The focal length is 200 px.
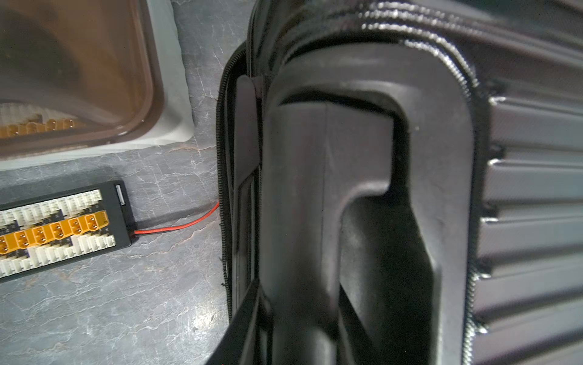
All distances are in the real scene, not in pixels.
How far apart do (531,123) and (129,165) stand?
30.8 cm

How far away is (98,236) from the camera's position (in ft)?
0.681

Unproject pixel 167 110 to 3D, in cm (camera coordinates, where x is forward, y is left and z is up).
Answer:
(11.8, 7.3, 3.7)

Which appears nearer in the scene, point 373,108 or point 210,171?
point 373,108

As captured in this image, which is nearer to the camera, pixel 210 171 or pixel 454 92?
pixel 454 92

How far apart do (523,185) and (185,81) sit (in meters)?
0.286

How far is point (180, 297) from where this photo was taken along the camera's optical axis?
0.245 metres

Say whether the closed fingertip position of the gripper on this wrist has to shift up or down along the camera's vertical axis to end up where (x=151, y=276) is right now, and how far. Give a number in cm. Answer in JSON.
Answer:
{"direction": "down", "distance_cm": 5.6}

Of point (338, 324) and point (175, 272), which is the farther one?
point (175, 272)

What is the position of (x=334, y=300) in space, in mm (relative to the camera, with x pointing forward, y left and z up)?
(68, -14, -38)

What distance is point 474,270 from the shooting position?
76 mm

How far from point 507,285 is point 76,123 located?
209 mm

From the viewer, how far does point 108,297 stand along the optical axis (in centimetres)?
22.6

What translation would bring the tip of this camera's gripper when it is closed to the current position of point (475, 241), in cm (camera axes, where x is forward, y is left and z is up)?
(-2.1, -6.7, 2.9)

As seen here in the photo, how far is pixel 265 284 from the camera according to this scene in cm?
7.2

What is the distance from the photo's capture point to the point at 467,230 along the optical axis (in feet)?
0.238

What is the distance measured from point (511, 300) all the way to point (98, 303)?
346mm

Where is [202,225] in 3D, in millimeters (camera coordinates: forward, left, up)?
(246, 110, -53)

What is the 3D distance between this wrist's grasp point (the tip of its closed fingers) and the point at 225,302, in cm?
20.8

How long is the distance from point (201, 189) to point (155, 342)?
0.583 ft

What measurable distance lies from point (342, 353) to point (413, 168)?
0.058 m

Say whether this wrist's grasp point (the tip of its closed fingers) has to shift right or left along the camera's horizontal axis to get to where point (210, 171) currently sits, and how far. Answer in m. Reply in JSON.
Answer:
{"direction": "left", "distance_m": 0.100}

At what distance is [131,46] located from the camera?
0.330 feet

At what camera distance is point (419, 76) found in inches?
2.42

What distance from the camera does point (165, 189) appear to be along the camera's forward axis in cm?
23.4
